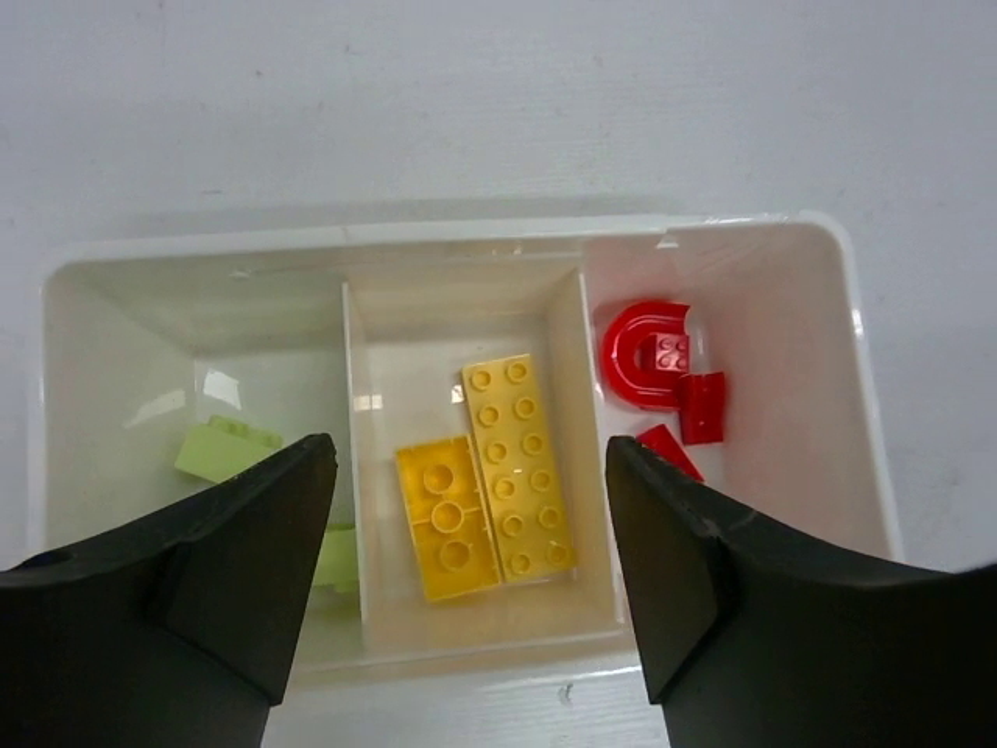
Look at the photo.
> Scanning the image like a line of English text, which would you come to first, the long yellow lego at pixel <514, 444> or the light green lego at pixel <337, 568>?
The light green lego.
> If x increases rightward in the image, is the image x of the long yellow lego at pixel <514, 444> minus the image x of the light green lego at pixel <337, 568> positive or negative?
Positive.
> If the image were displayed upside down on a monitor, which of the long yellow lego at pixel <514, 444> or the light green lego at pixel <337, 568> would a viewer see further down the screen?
The long yellow lego.
